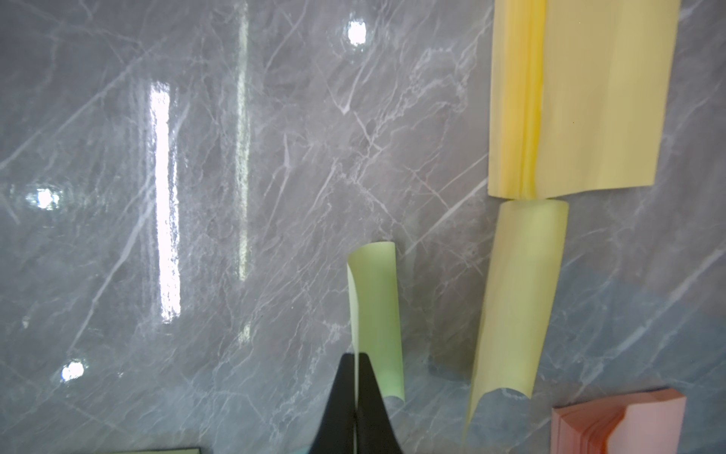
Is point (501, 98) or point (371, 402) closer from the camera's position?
point (371, 402)

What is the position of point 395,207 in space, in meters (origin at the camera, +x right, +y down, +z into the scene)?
(0.019, -0.007, 0.123)

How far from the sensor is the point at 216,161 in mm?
113

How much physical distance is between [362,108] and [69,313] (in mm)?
164

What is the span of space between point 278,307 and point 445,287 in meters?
0.086

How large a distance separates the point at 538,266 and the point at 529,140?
0.190 feet

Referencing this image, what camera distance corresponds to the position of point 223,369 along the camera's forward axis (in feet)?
0.431

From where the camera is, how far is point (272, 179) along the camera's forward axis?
11.6 centimetres

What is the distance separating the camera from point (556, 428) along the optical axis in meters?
0.150

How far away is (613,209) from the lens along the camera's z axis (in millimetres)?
131

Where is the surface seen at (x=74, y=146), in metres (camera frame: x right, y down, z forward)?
(-0.120, -0.030, 0.108)

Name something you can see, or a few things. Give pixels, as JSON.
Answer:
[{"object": "smaller pale-green page", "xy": [377, 307]}]

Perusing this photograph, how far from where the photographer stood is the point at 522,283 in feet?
0.410

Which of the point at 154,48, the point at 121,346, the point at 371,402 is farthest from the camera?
the point at 121,346

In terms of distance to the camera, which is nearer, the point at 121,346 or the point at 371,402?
the point at 371,402

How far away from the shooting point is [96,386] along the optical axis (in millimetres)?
128

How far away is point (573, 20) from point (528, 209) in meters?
0.070

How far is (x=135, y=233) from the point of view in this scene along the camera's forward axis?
116 millimetres
